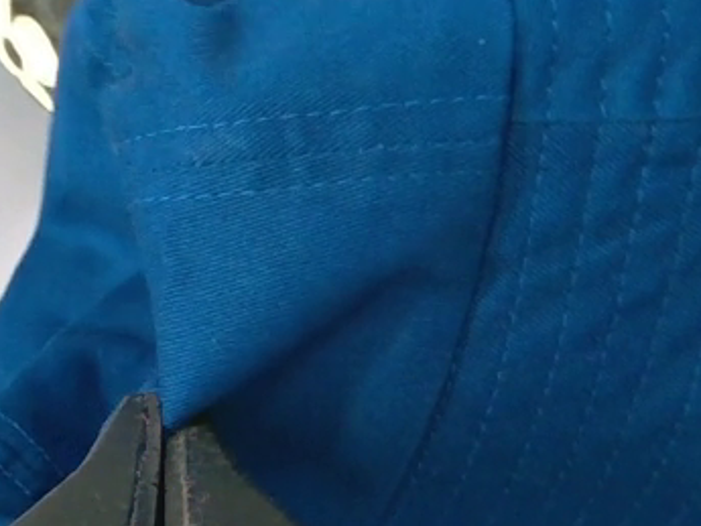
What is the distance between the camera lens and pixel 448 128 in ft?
0.403

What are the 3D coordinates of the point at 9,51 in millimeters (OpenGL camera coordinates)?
(-220, 138, -546)

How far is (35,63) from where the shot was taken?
0.531 meters

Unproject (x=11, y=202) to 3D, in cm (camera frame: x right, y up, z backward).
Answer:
(-30.0, 5.5, -74.3)

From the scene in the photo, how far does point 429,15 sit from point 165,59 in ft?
0.124

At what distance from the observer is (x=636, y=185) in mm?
125

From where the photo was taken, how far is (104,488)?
0.314ft

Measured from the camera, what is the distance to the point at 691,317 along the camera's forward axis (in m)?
0.126

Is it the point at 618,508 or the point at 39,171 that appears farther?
the point at 39,171

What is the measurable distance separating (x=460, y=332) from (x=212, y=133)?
44mm

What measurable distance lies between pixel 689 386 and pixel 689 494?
0.015 m

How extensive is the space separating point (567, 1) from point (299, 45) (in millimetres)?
35

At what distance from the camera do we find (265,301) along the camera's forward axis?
0.121 meters

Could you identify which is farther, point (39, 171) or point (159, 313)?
point (39, 171)

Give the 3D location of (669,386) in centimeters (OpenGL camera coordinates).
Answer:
(4.2, -1.7, -12.7)

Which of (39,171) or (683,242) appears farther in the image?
(39,171)

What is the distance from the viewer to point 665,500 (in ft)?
0.424

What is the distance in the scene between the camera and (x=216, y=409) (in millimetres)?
125

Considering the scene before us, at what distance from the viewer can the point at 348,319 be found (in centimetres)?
12.6

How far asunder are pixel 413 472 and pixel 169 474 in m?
0.039
